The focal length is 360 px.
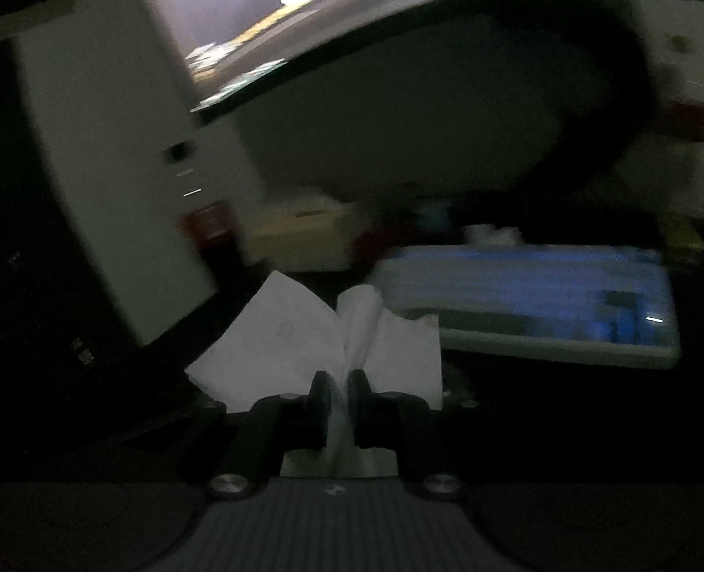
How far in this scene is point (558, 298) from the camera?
0.869 feet

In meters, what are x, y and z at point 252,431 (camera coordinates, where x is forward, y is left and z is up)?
(0.071, 0.021, -0.031)

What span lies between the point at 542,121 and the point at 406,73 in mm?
206

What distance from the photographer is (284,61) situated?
10.64 inches

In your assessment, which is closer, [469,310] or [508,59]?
[469,310]

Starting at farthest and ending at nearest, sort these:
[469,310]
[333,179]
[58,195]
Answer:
[58,195]
[333,179]
[469,310]

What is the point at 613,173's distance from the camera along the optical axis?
37.1 centimetres

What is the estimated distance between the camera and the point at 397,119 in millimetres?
511

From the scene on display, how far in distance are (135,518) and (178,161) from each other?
41.0 cm

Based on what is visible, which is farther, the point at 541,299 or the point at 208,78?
the point at 208,78

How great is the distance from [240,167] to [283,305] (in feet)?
2.149

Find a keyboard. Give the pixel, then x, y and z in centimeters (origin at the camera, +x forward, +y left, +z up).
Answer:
[532, 301], at (27.5, -15.1, -1.3)

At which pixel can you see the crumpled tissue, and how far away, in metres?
(289,340), 0.159 metres

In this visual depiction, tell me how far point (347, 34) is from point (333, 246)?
0.296m

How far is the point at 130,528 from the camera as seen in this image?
0.037 metres

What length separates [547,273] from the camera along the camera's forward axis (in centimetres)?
29.4

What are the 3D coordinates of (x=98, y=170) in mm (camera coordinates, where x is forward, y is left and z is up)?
(862, 767, 357)

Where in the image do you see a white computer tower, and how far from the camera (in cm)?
(110, 160), 87.8 cm

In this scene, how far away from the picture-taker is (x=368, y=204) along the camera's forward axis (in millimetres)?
628

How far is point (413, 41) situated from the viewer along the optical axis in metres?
0.427
